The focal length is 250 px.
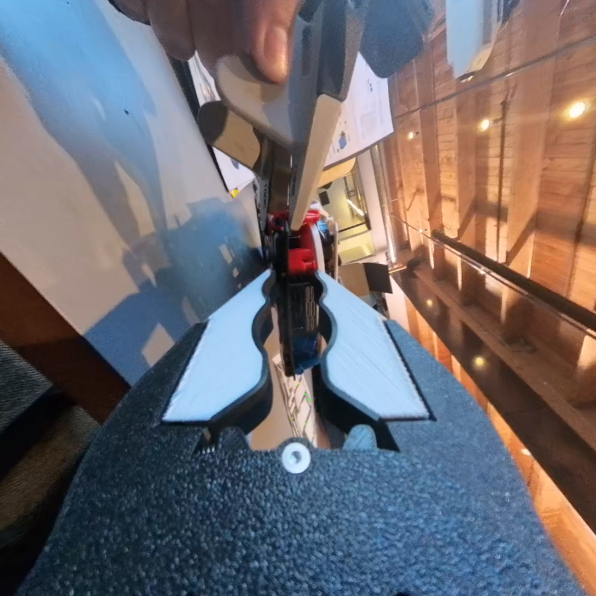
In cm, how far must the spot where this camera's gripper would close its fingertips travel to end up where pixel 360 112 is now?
69.4

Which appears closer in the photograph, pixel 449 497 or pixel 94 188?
pixel 449 497

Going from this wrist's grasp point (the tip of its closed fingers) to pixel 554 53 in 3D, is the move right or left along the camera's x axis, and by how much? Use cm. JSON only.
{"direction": "right", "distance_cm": 215.6}

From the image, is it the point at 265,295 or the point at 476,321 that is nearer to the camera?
the point at 265,295

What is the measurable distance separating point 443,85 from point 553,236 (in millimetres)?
3147

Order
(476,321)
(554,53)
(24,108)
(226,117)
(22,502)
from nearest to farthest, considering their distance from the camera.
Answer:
(24,108) → (226,117) → (22,502) → (554,53) → (476,321)

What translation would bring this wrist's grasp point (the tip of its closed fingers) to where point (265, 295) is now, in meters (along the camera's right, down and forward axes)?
(-0.014, 0.013, -0.039)

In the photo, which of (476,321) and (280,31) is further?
(476,321)

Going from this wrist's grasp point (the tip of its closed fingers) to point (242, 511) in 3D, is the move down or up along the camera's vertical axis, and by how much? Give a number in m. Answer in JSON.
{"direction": "down", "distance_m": 0.052}

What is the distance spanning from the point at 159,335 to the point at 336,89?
15.7 cm

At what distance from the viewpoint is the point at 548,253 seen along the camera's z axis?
3.180 metres

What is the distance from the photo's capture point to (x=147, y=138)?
0.191 m

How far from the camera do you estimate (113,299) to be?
12.1 cm

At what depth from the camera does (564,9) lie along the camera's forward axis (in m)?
2.275

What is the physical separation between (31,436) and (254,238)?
0.718 metres

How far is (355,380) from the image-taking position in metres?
0.073

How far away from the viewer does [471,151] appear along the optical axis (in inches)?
155.29

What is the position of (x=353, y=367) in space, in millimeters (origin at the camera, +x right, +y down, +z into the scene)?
(17, 22, 77)

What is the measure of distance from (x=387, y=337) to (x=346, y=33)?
132 mm

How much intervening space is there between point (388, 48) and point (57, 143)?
0.696ft

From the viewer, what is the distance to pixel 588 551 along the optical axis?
378.9 centimetres

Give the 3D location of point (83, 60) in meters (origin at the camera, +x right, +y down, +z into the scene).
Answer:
(-0.127, -0.141, 0.148)

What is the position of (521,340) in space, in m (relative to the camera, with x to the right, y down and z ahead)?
(3.695, 0.707, 4.143)

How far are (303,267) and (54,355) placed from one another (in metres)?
0.121

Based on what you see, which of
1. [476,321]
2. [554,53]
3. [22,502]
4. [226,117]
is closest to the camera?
[226,117]

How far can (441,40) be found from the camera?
3.918m

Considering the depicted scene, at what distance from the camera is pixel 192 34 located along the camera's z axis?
118 mm
